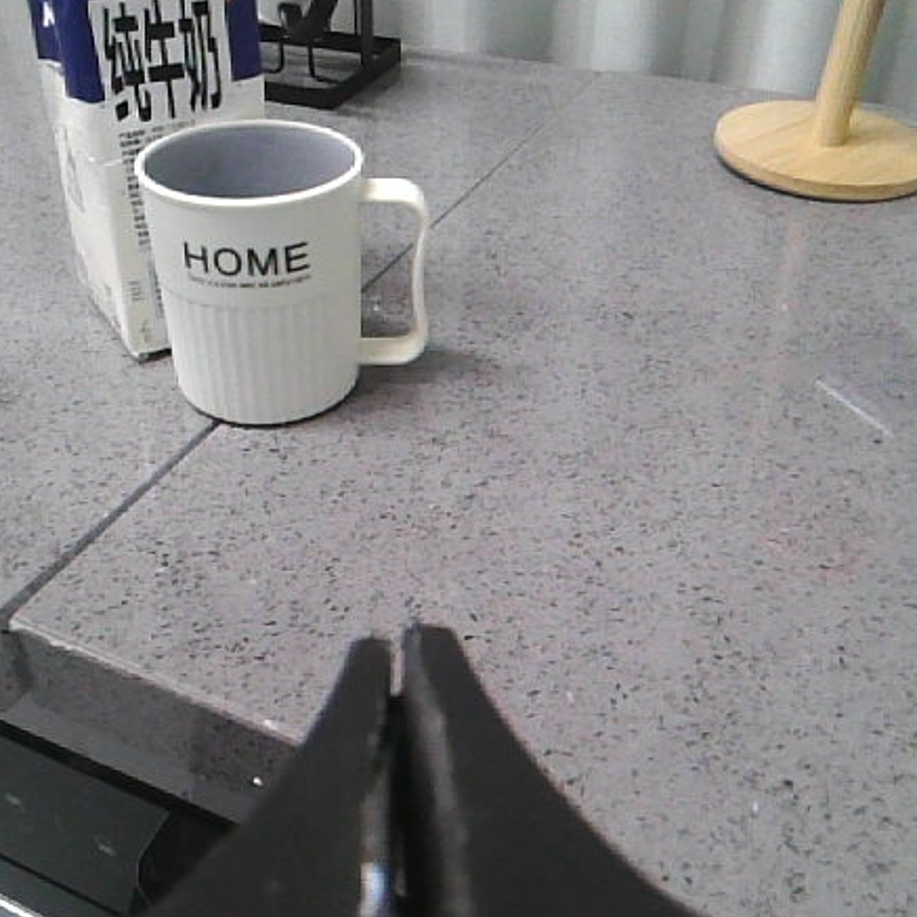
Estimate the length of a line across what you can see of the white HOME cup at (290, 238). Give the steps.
Actual span ≈ 11.5 cm
Opposite edges: (267, 119), (324, 410)
Span in pixels = sqrt((324 - 267)^2 + (410 - 119)^2) = 297 px
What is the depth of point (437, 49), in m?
0.805
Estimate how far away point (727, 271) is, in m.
0.510
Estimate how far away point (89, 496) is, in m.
0.372
